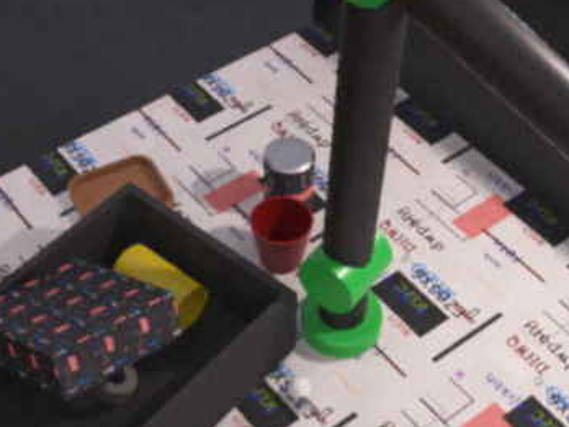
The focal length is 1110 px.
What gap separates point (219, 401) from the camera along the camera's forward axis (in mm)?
1383

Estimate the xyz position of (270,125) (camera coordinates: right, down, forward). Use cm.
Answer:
(-2.2, -14.1, 178.2)

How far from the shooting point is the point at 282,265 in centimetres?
155.8

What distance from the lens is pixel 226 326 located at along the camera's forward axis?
4.968 feet

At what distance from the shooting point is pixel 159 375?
1460 millimetres

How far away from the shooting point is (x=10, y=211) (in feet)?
5.42

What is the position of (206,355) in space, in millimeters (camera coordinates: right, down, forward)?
(-104, 190, 1482)

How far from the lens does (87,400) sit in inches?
56.47

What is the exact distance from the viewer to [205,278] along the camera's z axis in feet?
5.00

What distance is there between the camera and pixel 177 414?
4.275 ft

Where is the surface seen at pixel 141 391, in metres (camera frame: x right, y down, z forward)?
(-0.186, 0.232, 1.443)

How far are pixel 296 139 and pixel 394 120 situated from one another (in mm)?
251

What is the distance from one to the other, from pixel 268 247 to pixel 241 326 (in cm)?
11.4

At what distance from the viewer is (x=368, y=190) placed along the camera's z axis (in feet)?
4.16

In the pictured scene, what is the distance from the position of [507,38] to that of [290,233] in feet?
2.09
